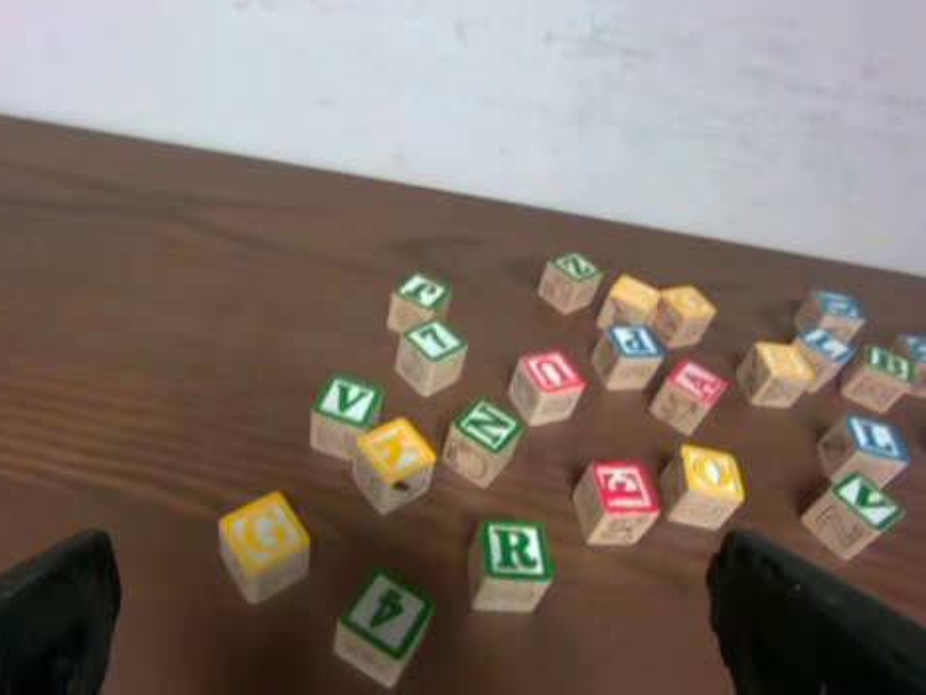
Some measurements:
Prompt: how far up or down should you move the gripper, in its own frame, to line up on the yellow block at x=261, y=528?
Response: Down 4.8 inches

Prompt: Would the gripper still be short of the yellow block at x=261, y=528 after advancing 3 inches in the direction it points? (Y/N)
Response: Y

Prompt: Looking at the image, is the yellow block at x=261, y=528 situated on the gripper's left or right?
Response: Left

